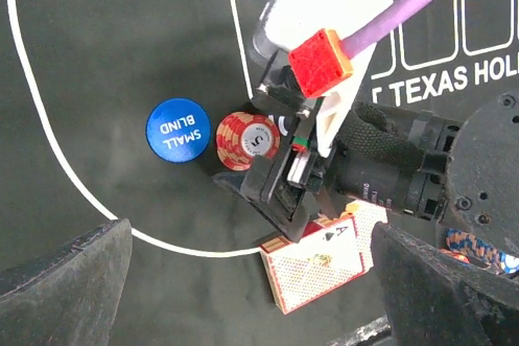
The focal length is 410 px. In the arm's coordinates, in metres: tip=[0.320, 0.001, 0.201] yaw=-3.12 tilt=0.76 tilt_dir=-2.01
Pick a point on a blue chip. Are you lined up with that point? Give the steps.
Blue chip: at (178, 124)
Where the gripper would land, going straight down: (158, 159)
Gap right in the picture ≈ 0.015 m
Gap up in the picture ≈ 0.027 m
Picture right, in the arm's axes = (cos(yaw), sin(yaw)) = (cos(-3.12), sin(-3.12)) = (-1.000, -0.022)
Picture up, in the arm's axes = (-sin(yaw), cos(yaw)) = (0.022, -1.000)
Move = gap right × picture right + gap up × picture up = 0.015 × (-1.000, -0.022) + 0.027 × (0.022, -1.000) = (-0.014, -0.027) m
New position = tip + move = (0.320, 0.001) + (-0.014, -0.027) = (0.306, -0.026) m
Length of the move = √((-0.014)² + (-0.027)²) = 0.030 m
Lined up (within 0.02 m)? 0.030 ≥ 0.02, so no
